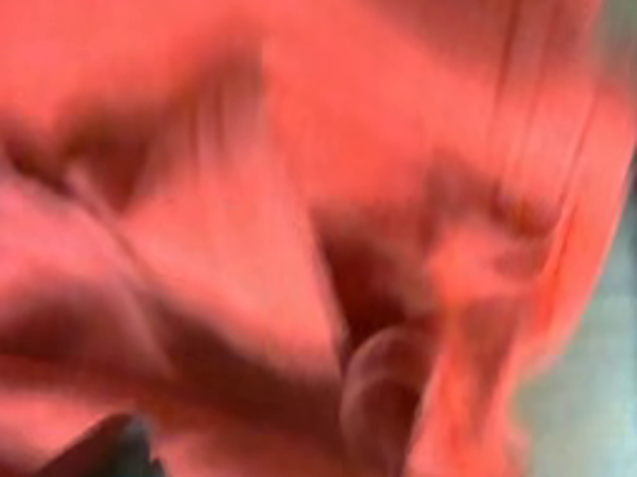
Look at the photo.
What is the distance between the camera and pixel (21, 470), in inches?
approx. 7.7 in

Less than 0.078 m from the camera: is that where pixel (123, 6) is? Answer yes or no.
no

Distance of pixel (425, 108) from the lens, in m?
approx. 0.154 m

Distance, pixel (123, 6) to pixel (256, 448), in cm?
approx. 9.7 cm

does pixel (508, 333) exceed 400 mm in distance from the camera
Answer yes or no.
no

